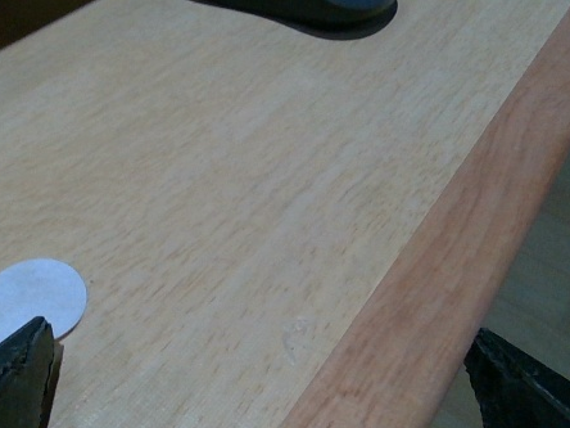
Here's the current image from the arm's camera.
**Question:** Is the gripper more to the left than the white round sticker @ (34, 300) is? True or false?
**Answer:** false

